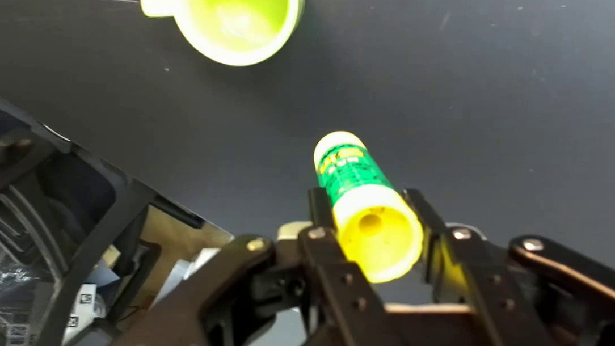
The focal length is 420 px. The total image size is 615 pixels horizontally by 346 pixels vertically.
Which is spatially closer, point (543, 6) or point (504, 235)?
point (543, 6)

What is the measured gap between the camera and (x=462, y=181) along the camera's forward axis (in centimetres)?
42.7

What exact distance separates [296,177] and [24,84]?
0.961 feet

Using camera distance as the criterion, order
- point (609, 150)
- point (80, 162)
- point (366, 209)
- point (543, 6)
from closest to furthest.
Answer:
point (366, 209), point (543, 6), point (609, 150), point (80, 162)

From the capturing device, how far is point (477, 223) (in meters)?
0.45

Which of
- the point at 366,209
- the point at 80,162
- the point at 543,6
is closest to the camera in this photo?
the point at 366,209

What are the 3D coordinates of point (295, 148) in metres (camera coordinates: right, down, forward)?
(-0.013, -0.025, 0.423)

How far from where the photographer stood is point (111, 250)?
858 millimetres

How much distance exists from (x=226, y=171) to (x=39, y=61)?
0.698ft

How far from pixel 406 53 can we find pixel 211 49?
0.587ft

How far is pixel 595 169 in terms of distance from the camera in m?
0.41

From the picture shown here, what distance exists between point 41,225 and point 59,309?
0.15m

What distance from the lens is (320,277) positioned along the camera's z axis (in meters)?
0.10

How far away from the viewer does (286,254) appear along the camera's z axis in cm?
12.6

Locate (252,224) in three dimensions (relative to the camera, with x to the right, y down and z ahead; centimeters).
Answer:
(-6.2, 5.8, 46.5)

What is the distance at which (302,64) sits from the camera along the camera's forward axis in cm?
38.7

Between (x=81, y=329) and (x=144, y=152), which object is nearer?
(x=144, y=152)

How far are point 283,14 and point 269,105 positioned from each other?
0.280ft

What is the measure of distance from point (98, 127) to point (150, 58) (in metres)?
0.10

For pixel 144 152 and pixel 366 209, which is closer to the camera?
pixel 366 209

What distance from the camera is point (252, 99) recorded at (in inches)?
15.91

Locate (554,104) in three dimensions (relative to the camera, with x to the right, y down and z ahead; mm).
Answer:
(225, -63, 389)

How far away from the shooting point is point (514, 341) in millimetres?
77
